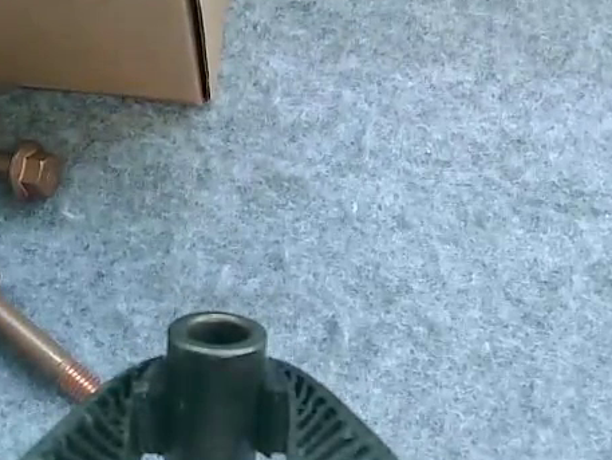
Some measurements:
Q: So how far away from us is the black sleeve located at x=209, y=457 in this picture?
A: 0.110 meters
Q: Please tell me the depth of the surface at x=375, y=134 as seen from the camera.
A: 0.220 meters
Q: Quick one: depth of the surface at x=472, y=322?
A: 0.199 meters
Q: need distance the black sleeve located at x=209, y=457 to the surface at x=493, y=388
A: 0.113 meters
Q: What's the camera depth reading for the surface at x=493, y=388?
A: 0.192 meters
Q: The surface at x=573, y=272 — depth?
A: 0.207 meters
